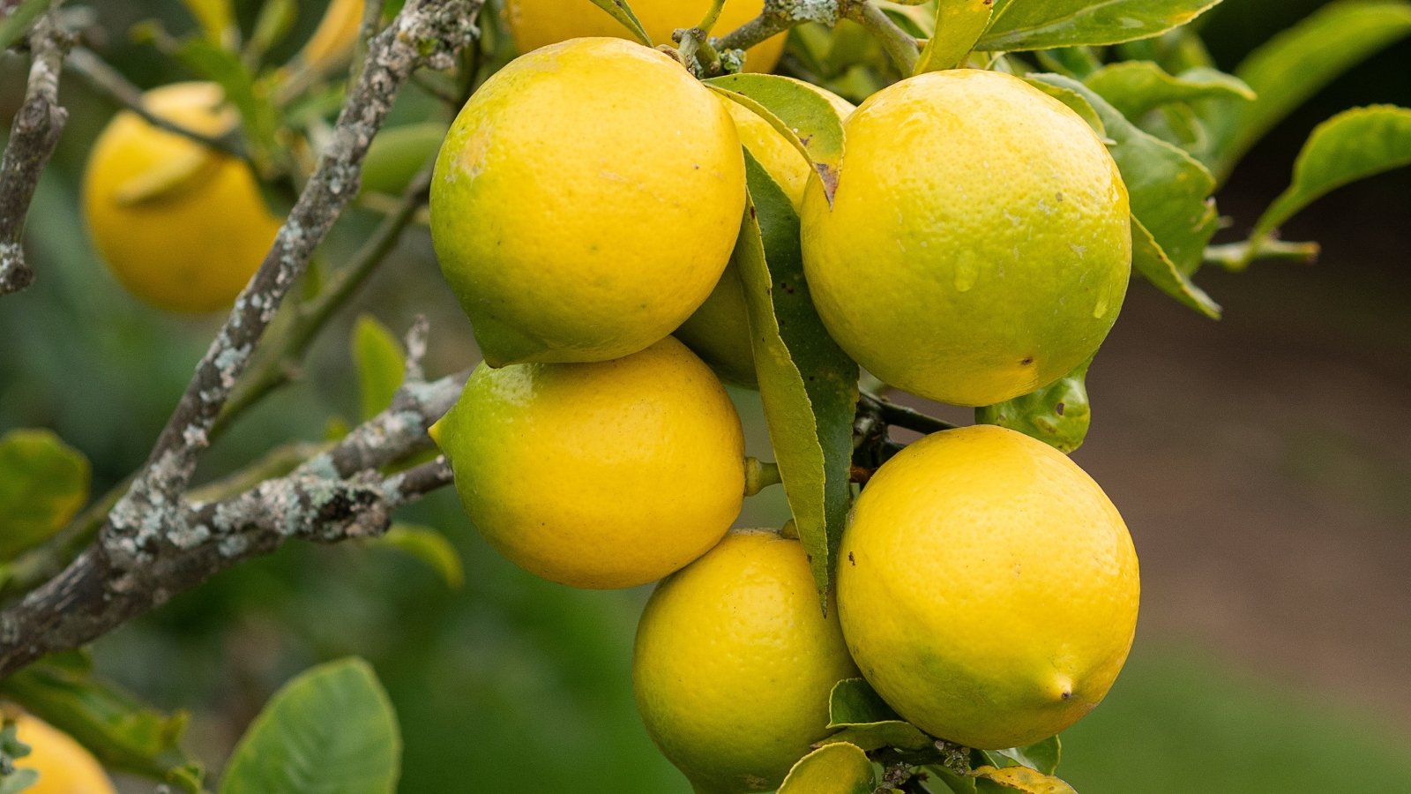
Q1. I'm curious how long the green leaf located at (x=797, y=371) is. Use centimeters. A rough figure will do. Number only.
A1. 9

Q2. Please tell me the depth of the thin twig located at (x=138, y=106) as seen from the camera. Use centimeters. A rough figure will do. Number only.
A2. 58

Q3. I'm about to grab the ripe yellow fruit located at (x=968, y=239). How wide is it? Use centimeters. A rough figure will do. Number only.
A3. 6

